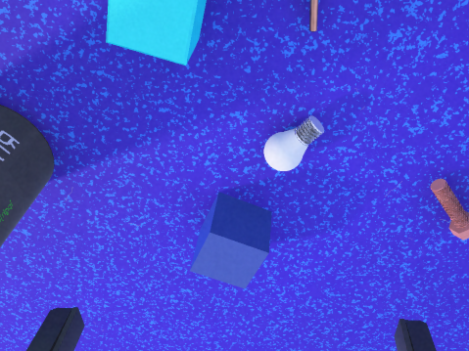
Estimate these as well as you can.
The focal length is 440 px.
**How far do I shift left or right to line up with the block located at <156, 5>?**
Compared with the fingertips, the block located at <156, 5> sits off to the side by 3.9 cm left.

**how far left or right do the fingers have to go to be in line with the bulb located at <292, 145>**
The off-center distance of the bulb located at <292, 145> from the gripper centerline is 1.8 cm right.

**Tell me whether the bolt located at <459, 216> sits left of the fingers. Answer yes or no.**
no

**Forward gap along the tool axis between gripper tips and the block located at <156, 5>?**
Along the gripper's pointing direction, the block located at <156, 5> lies ahead of the fingertips by 9.9 cm.

